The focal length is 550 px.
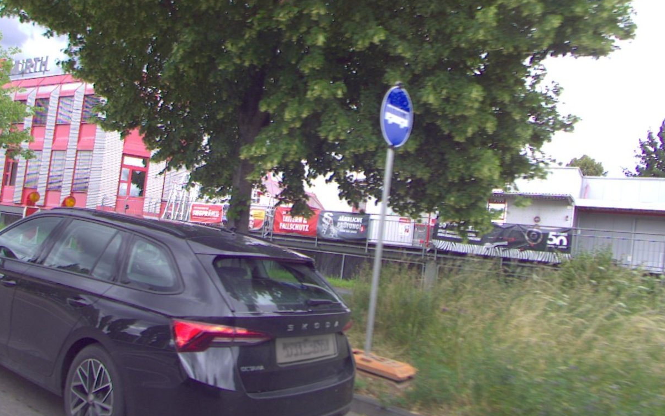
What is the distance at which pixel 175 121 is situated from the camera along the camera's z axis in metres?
8.77

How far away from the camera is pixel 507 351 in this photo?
5.08 meters

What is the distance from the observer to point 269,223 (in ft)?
68.4

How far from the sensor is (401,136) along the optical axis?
19.2 ft

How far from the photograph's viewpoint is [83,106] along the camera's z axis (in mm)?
27161

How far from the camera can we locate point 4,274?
160 inches

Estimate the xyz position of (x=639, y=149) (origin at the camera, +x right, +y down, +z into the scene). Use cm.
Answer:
(2869, -520, 5398)

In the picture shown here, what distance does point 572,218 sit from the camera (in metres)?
35.0

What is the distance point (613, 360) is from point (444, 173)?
10.8 ft

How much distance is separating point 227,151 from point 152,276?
4.97 metres

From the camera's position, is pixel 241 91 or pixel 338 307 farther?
pixel 241 91

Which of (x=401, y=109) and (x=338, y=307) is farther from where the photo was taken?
(x=401, y=109)

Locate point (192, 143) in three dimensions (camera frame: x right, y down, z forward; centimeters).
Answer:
(-279, -122, 1066)

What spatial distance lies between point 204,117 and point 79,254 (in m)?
5.26

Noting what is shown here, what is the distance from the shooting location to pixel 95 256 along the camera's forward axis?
13.6ft

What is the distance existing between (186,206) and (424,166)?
18.2 metres

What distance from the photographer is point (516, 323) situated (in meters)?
6.06

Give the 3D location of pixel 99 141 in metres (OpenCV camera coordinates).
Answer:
(-11.50, -3.18, 26.18)

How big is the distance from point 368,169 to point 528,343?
4.21m

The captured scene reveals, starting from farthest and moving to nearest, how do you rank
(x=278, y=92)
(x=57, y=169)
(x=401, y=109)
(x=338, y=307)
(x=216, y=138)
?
(x=57, y=169) > (x=216, y=138) > (x=278, y=92) > (x=401, y=109) > (x=338, y=307)

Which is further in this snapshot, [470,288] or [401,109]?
[470,288]

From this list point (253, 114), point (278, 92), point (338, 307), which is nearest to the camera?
point (338, 307)

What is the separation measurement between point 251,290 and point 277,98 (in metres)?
3.84
